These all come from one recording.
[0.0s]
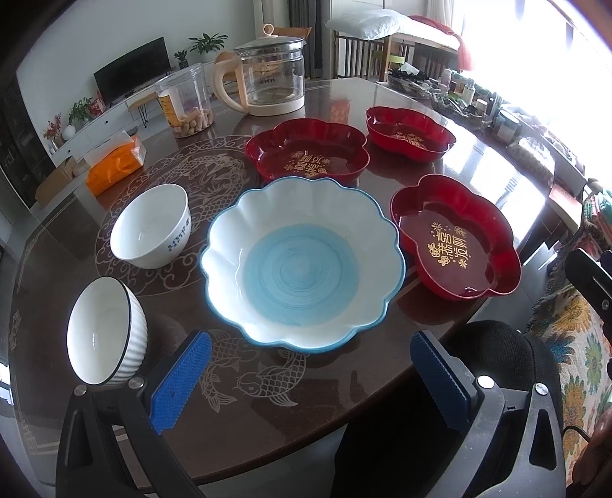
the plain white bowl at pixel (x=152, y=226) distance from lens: 25 cm
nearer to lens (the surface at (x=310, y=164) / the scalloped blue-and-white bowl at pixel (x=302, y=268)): the scalloped blue-and-white bowl at pixel (x=302, y=268)
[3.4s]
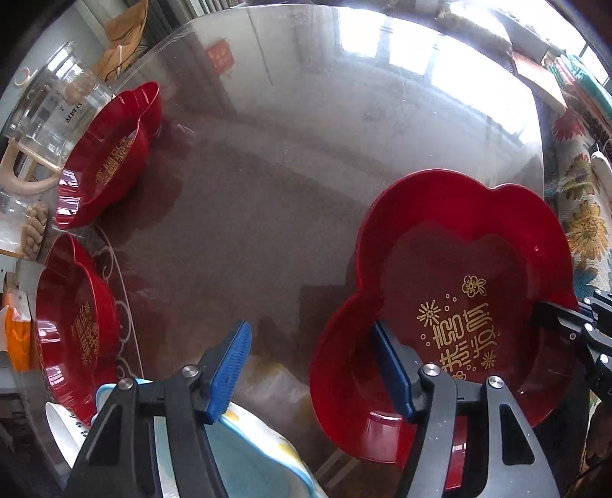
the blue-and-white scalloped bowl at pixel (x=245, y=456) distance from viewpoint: 11 cm
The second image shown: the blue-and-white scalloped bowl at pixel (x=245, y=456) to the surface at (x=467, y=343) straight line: 16 cm
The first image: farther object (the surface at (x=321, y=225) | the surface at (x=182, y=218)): the surface at (x=321, y=225)
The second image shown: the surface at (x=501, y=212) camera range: 10 cm
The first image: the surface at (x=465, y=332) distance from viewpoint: 20 cm
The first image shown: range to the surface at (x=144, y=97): 151 cm
